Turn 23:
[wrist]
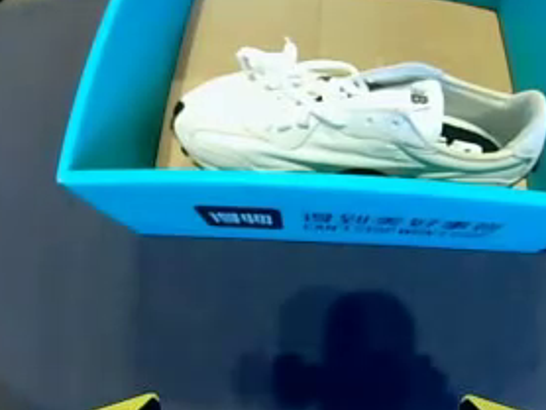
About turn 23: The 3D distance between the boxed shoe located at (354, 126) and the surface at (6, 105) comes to 42.4 centimetres.
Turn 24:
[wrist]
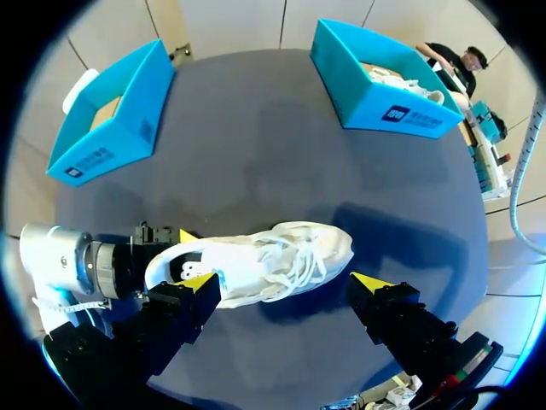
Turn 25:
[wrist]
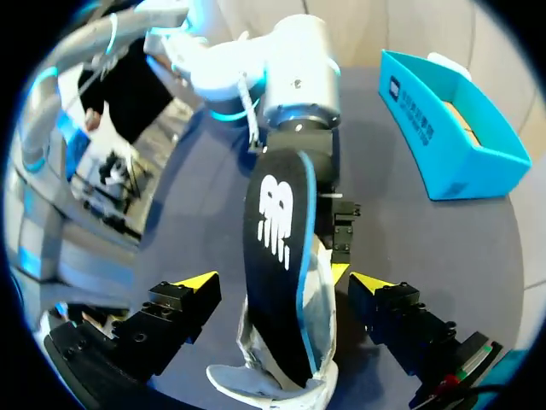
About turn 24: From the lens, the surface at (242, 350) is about 24.5 centimetres away.
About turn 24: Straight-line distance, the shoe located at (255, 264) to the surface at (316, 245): 7.8 centimetres.
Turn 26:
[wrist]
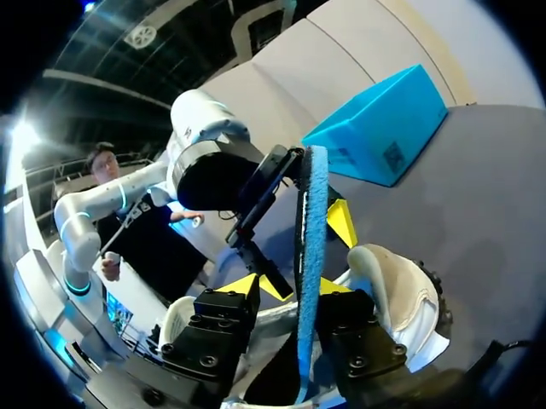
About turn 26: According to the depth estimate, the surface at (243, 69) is 138.7 centimetres from the camera.
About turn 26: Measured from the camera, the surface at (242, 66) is 138.2 centimetres away.
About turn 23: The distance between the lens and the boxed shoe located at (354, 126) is 26.1 centimetres.
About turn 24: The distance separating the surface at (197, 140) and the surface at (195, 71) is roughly 26.1 centimetres.
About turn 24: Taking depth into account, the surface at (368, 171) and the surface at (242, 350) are 42.1 centimetres apart.
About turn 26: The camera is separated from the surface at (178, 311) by 9.0 centimetres.
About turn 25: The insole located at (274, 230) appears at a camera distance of 12.0 centimetres.
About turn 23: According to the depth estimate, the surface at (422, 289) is 32.9 centimetres from the camera.
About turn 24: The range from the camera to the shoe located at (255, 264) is 18.5 centimetres.
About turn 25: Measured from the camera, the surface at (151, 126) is 68.1 centimetres away.
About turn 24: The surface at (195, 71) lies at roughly 34.1 centimetres from the camera.
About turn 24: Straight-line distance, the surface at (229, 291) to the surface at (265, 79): 44.1 centimetres.
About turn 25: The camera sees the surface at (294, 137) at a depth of 16.8 centimetres.
